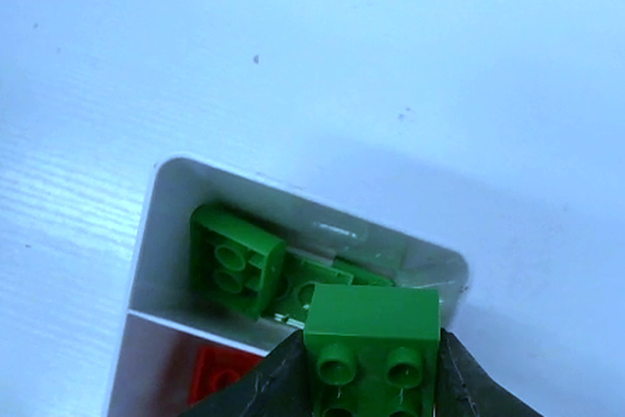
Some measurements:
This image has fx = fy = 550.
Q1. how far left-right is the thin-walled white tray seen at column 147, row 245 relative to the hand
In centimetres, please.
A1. 6.7 cm to the left, more or less.

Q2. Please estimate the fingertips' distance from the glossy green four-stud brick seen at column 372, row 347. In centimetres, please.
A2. I'd put it at 2.2 cm.

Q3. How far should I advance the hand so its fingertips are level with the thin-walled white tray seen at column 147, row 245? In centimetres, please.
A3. Around 2.8 cm forward.

